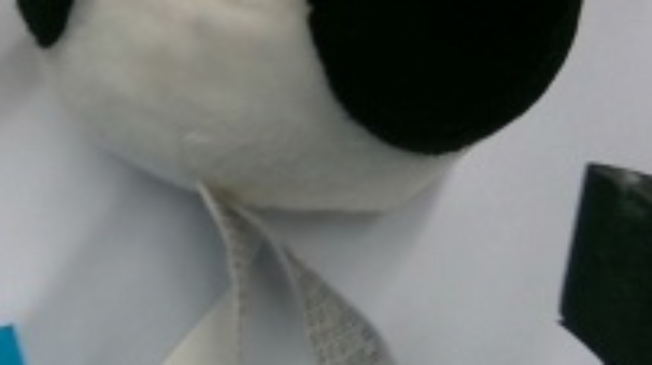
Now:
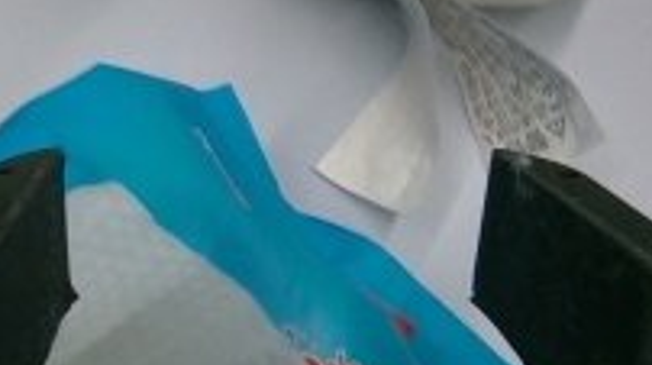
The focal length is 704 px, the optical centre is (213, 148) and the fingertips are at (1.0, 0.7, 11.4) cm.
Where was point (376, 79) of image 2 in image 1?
[199, 297]
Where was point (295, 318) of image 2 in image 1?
out of view
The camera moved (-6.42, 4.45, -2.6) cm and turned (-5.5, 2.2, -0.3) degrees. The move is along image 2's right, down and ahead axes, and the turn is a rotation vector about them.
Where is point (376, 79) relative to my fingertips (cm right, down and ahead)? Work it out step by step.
Match in image 1: (199, 297)
Lens distortion: small
Without the rotation = (199, 297) rotated by (5.5, -2.2, 0.3) degrees = (172, 228)
Parallax in x = 172 - 376 = -204 px
Pixels from centre = 172 - 213 = -41 px
Depth = (focal length * move right - pixels from centre * move ahead) / parallax = (704 * (-6.42) - (-41) * (-2.6)) / (-204) = (-4519.68 - 106.6) / (-204) = -4626.28 / (-204) = 22.7 cm
Right of the camera = (x - centre x) * depth / focal length = (376 - 213) * 22.7 / 704 = 5.3 cm
Down from the camera = (y - centre y) * depth / focal length = (79 - 148) * 22.7 / 704 = -2.2 cm
From the fingertips = (right, down, depth) - fingertips = (5.3, -2.2, 22.7) - (1.0, 0.7, 11.4) = (4.3, -2.9, 11.3) cm
Between the fingers? no
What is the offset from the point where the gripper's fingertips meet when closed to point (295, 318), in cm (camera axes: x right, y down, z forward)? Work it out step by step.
Match in image 1: out of view, so can't triangulate
Depth ≈ 12.5 cm
Right of the camera = (x - centre x) * depth / focal length = (295 - 213) * 12.5 / 704 = 1.5 cm
Down from the camera = (y - centre y) * depth / focal length = (318 - 148) * 12.5 / 704 = 3.0 cm
From the fingertips = (right, down, depth) - fingertips = (1.5, 3.0, 12.5) - (1.0, 0.7, 11.4) = (0.5, 2.3, 1.1) cm
Between the fingers? no
